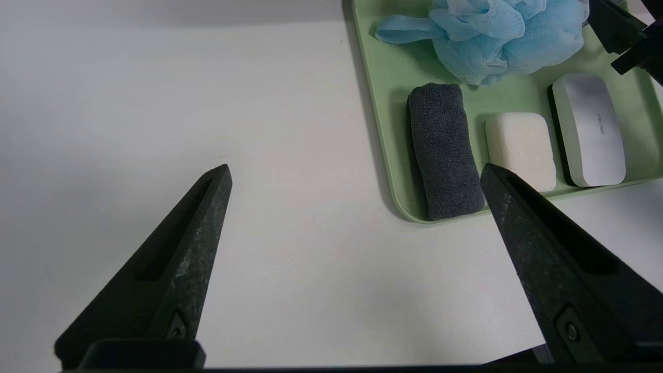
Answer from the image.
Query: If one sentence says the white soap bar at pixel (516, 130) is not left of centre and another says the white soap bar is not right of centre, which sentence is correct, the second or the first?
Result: The first
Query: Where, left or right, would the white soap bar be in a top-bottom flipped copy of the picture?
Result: Right
